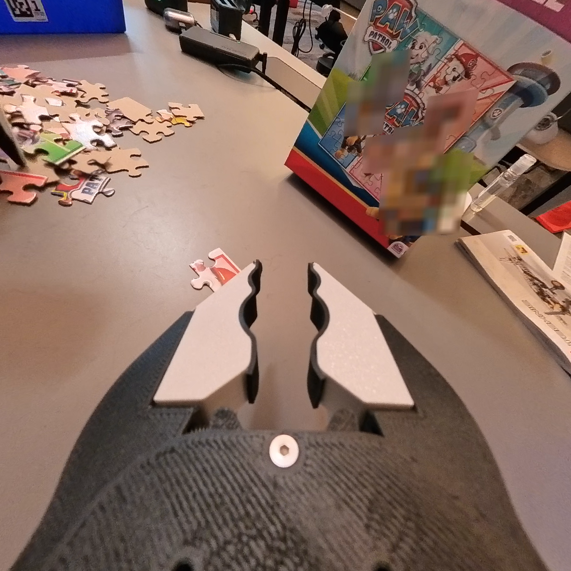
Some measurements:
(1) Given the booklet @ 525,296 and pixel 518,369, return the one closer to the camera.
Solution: Looking at the booklet @ 525,296 and pixel 518,369, the camera sits closer to pixel 518,369.
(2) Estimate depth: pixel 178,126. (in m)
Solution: From where the picture was taken, pixel 178,126 is about 0.309 m away.
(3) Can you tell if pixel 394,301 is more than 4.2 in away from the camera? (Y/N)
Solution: Y
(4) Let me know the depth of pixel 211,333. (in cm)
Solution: In this image, the depth of pixel 211,333 is roughly 8.3 cm.
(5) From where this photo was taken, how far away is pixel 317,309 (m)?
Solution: Along the camera's viewing axis, pixel 317,309 is 0.106 m out.
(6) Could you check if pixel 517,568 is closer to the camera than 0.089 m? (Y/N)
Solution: Y
